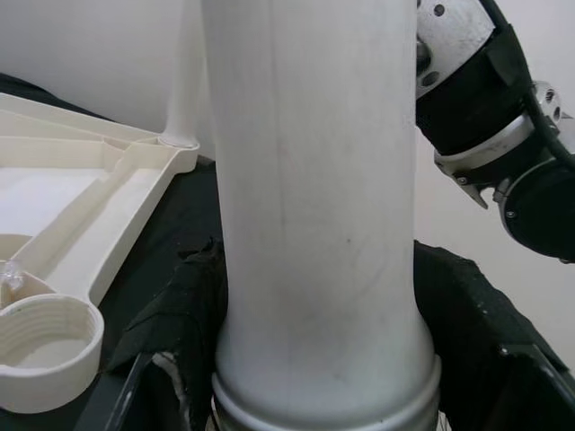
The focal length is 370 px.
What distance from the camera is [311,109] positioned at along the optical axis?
0.185 ft

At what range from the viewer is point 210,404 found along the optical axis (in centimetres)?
6.6

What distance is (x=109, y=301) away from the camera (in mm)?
276

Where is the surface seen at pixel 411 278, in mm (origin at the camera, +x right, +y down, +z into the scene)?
(22, 12, 68)

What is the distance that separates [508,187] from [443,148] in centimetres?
4.2

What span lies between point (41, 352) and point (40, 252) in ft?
0.285

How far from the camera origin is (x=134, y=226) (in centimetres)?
34.3

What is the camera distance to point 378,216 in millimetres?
61

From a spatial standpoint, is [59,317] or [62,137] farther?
[62,137]

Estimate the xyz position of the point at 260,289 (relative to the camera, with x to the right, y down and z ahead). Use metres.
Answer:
(-0.006, 0.013, 0.064)

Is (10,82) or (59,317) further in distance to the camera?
(10,82)

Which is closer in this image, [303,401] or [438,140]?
[303,401]

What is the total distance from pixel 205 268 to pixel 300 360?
1.14 inches

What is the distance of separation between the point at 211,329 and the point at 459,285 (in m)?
0.049

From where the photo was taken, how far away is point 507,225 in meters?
0.217

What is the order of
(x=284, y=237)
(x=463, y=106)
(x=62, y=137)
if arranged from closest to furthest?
(x=284, y=237), (x=463, y=106), (x=62, y=137)

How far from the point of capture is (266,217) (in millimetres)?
61

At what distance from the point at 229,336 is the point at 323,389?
0.067 ft

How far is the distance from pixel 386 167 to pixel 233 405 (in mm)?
50

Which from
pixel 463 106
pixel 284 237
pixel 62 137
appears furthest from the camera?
pixel 62 137

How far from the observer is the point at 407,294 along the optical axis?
0.217ft

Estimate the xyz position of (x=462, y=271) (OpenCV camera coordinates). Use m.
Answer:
(0.034, 0.011, 0.073)

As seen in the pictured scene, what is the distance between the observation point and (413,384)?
6.5 cm
